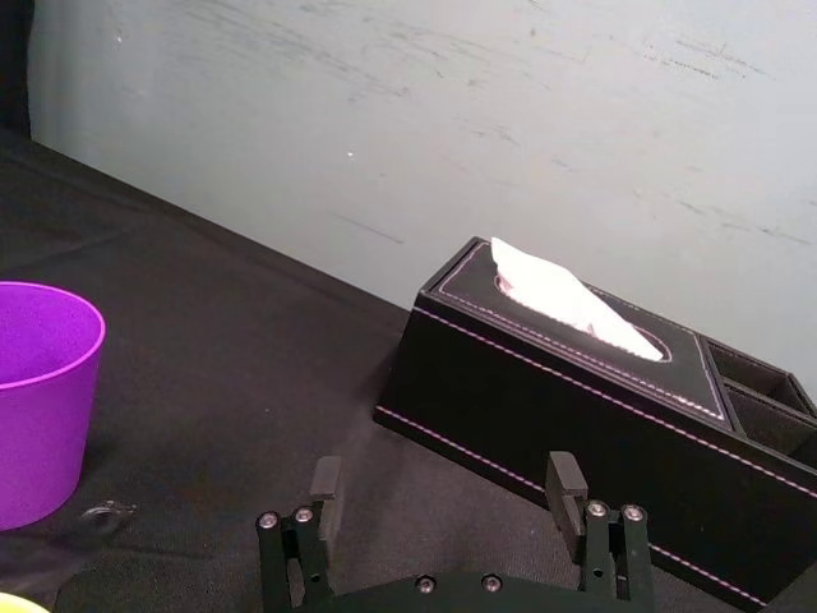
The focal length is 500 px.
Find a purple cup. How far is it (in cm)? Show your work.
Location: (52, 331)
Edge pixels: (52, 287), (52, 511)
Size in pixels = 511 - 287 = 224 px
Physical size ≈ 9.1 cm
Depth = focal length · physical size / size in pixels = 500 · 9.1 / 224 = 20.3 cm
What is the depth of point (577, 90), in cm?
56.1
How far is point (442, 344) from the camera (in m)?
0.27
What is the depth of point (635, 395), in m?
0.25
